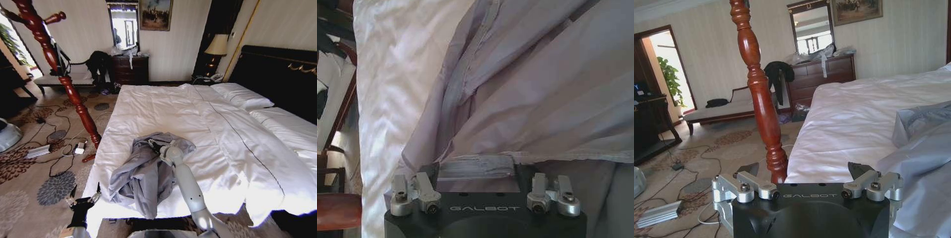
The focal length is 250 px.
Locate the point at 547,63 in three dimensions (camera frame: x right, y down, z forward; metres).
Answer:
(0.058, -0.045, 0.204)

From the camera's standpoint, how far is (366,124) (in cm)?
62.5

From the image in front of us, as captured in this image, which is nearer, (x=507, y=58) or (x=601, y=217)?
(x=601, y=217)

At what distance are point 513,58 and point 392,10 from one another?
57.4cm

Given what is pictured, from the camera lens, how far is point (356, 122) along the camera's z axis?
337.8 cm

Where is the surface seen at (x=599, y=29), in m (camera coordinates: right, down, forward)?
(0.090, -0.065, 0.183)

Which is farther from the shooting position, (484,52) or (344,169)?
(344,169)

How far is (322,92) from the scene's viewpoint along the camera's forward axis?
355.3cm

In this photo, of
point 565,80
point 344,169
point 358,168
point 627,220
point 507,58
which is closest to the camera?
point 627,220

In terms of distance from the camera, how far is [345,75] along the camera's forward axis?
2.821 metres

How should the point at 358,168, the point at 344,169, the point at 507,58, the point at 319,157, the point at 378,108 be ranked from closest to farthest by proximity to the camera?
the point at 507,58, the point at 378,108, the point at 358,168, the point at 344,169, the point at 319,157

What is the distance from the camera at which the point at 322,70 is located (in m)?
3.317

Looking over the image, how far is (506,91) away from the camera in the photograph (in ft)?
0.712

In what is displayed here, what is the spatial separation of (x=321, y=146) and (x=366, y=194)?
345.9cm

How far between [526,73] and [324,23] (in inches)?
107.68

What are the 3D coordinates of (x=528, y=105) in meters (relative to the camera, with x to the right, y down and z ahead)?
(0.043, -0.011, 0.208)

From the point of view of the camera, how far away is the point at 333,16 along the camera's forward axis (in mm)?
2491

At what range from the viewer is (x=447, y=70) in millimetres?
269

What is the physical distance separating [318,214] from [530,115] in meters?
0.685

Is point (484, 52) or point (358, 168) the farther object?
point (358, 168)

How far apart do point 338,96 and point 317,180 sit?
79.57 inches

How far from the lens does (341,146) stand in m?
3.824

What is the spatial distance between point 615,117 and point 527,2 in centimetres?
13.1
